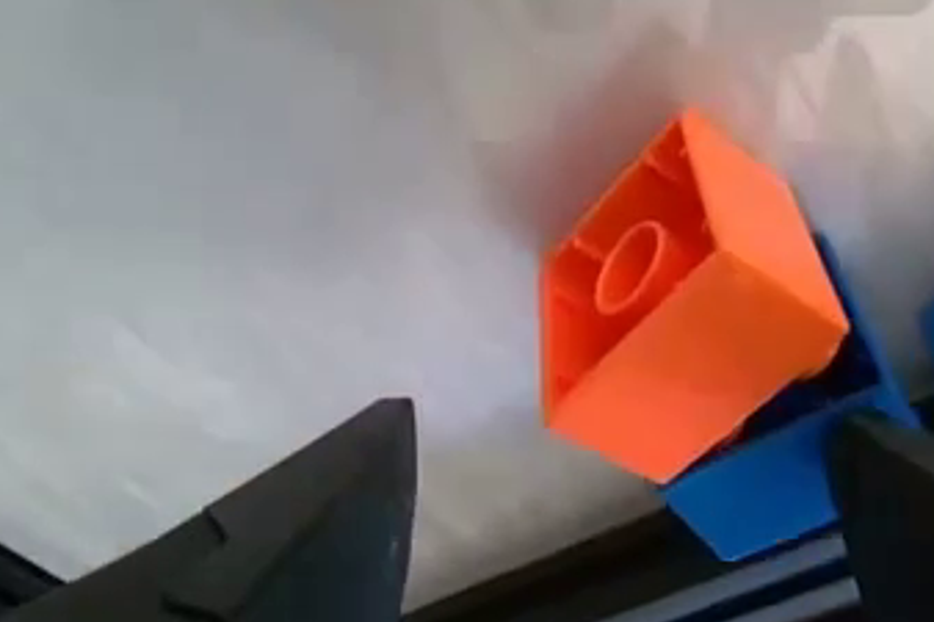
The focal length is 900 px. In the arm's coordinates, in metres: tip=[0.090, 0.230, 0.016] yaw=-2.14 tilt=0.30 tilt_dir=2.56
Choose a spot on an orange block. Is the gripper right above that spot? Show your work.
Orange block: at (725, 308)
Going straight down, the gripper lands at: (644, 439)
Offset right in the image ≈ 0.007 m
Offset up in the image ≈ 0.025 m
Image right, in the arm's axes = (cos(yaw), sin(yaw)) = (cos(-2.14), sin(-2.14)) = (-0.539, -0.842)
Image up, in the arm's axes = (-sin(yaw), cos(yaw)) = (0.842, -0.539)
Move = offset right × image right + offset up × image up = 0.007 × (-0.539, -0.842) + 0.025 × (0.842, -0.539) = (0.017, -0.019) m
New position = tip + move = (0.090, 0.230) + (0.017, -0.019) = (0.107, 0.211) m
Distance to move = √(0.017² + (-0.019)²) = 0.025 m
Lined up (within 0.02 m)? 0.025 ≥ 0.02, so no
